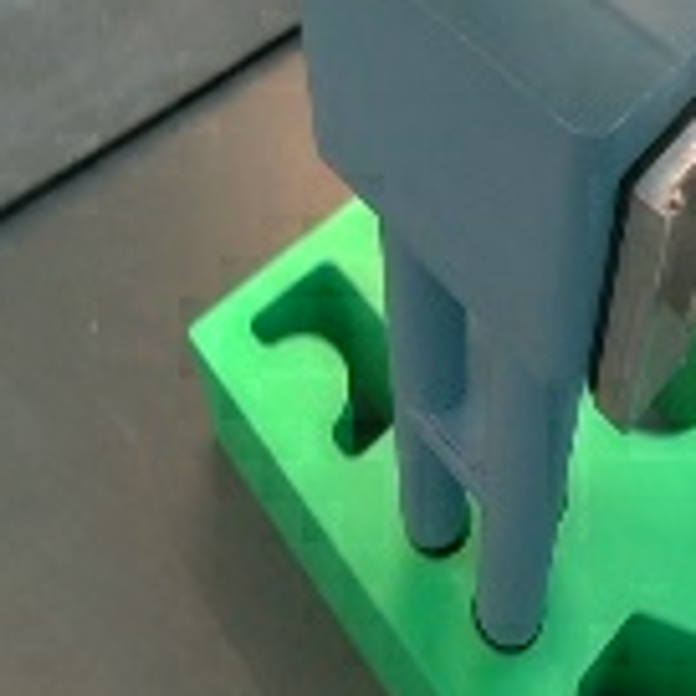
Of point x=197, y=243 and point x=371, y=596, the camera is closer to point x=371, y=596.
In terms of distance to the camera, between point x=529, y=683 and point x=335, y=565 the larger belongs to point x=335, y=565.
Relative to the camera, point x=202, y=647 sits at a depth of 29.1 cm.
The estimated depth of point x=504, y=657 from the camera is 22.8 cm.
